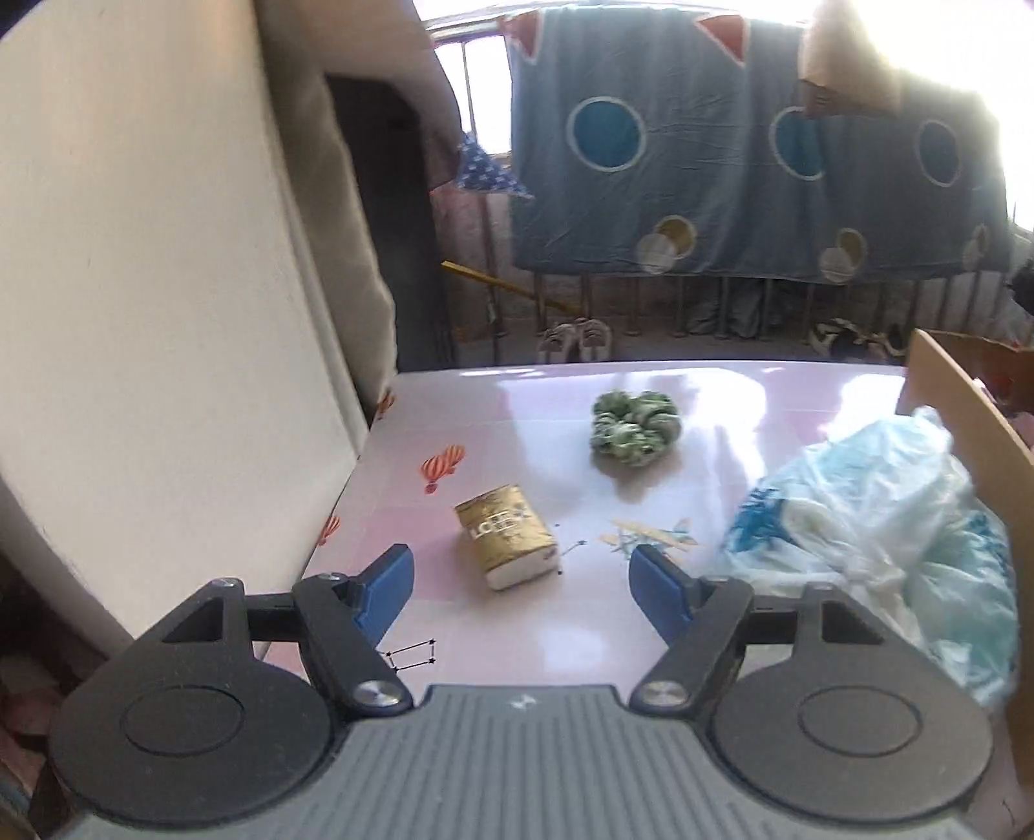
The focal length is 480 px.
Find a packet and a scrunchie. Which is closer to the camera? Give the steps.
Packet: pixel (508, 543), depth ≈ 33.4 cm
Scrunchie: pixel (635, 427), depth ≈ 41.4 cm
Compare the depths: 33.4 < 41.4
Closer: packet
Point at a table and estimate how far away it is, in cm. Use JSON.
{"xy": [517, 621], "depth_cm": 31.2}
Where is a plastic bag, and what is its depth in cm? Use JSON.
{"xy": [892, 517], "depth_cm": 20.1}
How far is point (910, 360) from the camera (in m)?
0.342
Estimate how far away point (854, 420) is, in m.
0.423
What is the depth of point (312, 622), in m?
0.077
